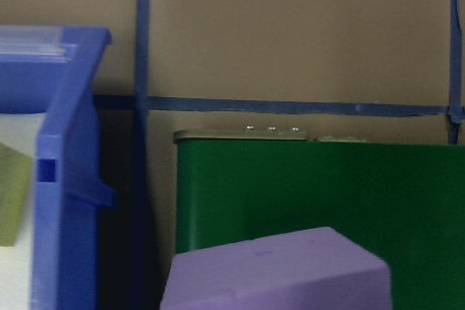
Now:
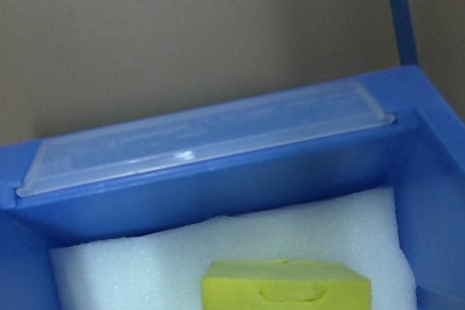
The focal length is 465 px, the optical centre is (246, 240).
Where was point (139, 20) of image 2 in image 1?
out of view
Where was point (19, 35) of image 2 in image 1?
out of view
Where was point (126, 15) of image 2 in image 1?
out of view
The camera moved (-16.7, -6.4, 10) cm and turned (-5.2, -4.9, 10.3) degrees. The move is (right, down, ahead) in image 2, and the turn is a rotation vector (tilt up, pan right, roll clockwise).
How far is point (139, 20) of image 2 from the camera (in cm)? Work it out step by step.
In image 1: out of view, so can't triangulate
Estimated depth ≈ 23.5 cm
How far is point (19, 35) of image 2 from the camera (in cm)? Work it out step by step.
In image 1: out of view, so can't triangulate
Estimated depth ≈ 23.7 cm
